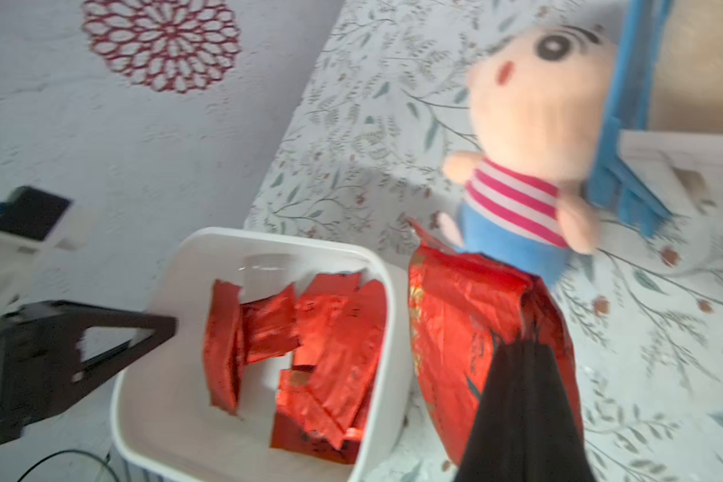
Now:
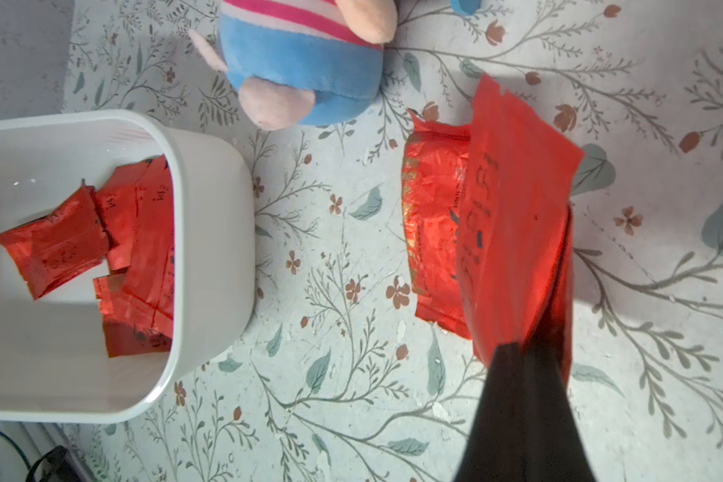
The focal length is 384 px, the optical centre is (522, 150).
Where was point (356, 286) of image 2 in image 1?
hidden
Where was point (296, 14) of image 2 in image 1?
[531, 225]
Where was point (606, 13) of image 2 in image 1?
out of view
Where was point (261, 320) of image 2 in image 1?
[401, 449]
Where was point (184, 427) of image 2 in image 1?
out of view
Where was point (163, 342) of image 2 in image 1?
[327, 449]
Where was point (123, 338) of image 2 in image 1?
[287, 432]
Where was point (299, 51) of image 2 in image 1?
[526, 251]
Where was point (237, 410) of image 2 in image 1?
out of view
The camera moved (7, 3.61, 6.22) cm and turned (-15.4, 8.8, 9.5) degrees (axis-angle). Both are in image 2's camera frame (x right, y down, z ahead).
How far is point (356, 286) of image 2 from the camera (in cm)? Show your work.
In image 1: hidden, so can't triangulate
Depth by eye: about 22.7 cm
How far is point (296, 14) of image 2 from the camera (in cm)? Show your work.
In image 1: (531, 225)
Lens distortion: small, but non-square pixels can throw off triangulation
Depth by eye: about 16.7 cm
